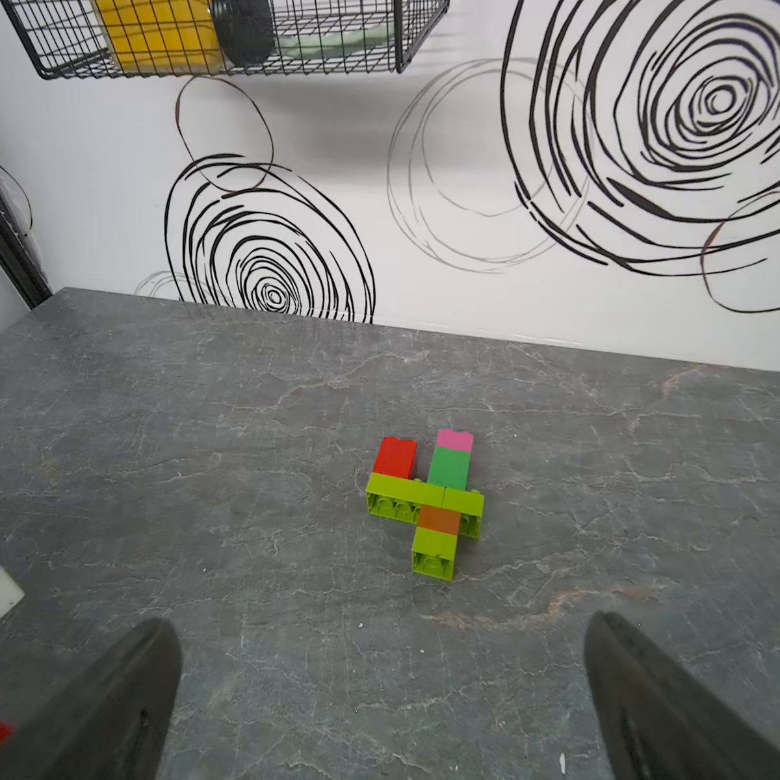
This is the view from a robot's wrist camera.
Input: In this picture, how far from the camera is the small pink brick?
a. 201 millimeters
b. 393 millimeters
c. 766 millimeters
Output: b. 393 millimeters
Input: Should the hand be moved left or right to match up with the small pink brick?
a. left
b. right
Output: b. right
